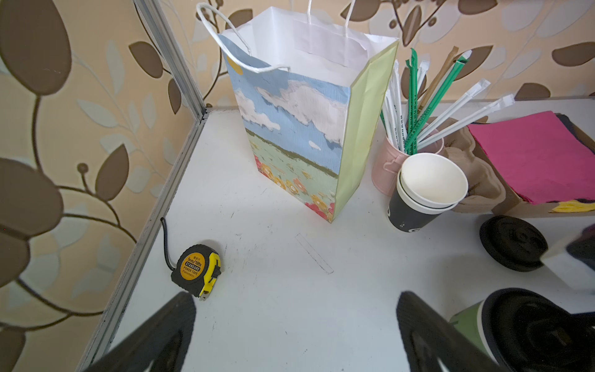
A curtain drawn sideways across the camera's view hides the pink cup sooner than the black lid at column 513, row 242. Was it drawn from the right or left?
left

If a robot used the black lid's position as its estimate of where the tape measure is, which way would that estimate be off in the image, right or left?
right

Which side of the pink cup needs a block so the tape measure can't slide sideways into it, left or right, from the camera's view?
left

